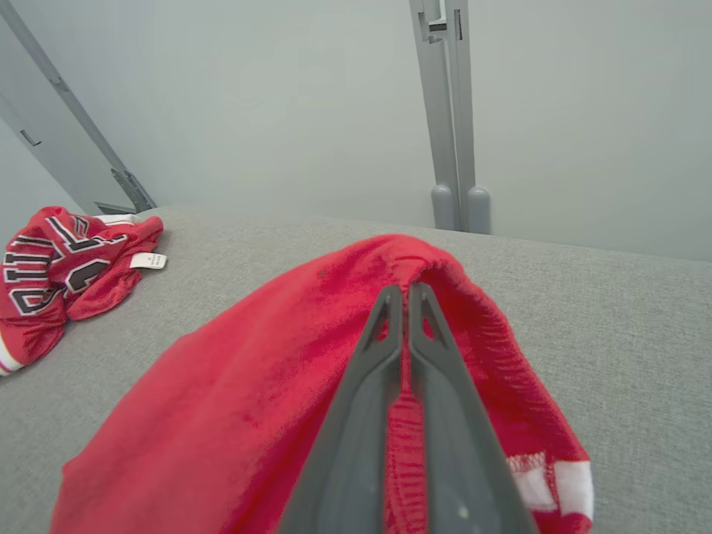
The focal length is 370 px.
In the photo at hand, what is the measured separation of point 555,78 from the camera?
1.448 feet

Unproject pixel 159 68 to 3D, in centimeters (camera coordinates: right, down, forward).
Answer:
(-40.4, -41.1, 78.9)

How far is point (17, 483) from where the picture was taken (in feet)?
0.92

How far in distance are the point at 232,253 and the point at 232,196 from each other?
0.62 metres

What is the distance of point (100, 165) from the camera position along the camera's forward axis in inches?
43.72

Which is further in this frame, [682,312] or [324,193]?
[324,193]

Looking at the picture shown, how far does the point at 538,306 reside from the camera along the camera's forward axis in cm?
26.2

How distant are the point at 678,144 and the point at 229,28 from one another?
70.5 centimetres

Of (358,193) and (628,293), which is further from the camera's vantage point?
(358,193)

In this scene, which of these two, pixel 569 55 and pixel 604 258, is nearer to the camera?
pixel 604 258

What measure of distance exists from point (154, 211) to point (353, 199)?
1.186 feet

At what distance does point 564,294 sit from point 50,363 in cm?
46.0

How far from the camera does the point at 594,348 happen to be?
225mm

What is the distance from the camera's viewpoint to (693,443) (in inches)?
6.72

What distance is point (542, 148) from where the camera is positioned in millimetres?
509

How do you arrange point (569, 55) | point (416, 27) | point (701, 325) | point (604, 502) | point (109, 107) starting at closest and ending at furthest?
point (604, 502)
point (701, 325)
point (569, 55)
point (416, 27)
point (109, 107)

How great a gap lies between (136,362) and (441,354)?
329mm

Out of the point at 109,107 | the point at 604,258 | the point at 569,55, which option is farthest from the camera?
the point at 109,107

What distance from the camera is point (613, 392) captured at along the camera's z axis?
7.91 inches

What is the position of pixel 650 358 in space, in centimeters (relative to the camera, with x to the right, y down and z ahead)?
(18.5, 5.8, 21.0)

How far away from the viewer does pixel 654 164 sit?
17.47 inches

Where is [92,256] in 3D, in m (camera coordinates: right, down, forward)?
(-0.266, -0.010, 0.395)

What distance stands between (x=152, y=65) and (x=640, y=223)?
0.96 meters
